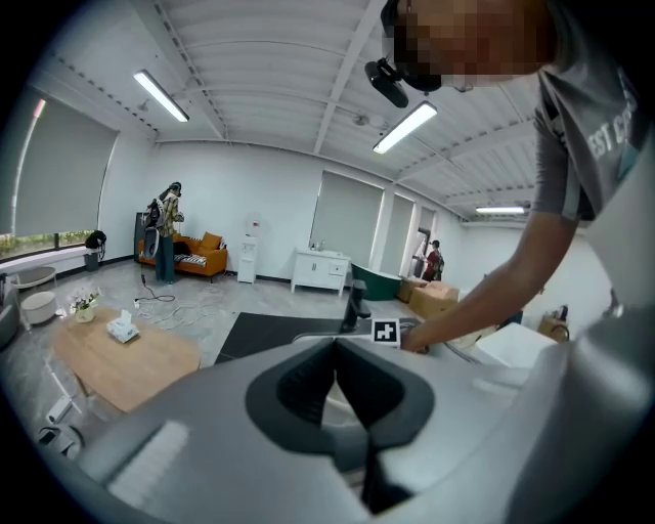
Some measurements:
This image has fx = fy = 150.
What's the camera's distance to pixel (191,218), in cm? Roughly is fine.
247cm.
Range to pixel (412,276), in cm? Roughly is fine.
376cm.
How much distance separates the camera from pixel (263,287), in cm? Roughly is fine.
274cm.
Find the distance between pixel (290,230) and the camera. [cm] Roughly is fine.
310cm.
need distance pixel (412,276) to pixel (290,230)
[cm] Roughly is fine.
322cm.
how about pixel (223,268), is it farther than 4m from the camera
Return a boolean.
False
